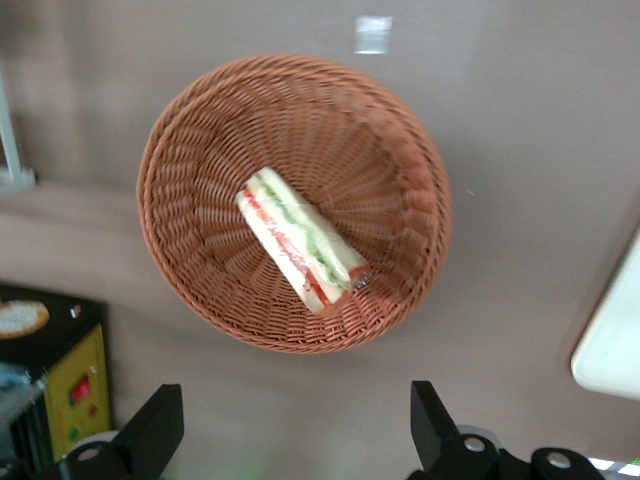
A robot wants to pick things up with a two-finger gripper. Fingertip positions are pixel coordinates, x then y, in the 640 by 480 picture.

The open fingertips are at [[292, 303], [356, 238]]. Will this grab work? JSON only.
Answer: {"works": true}

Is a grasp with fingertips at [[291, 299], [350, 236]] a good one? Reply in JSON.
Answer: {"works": true}

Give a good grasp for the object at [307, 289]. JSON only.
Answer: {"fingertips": [[279, 288], [343, 230]]}

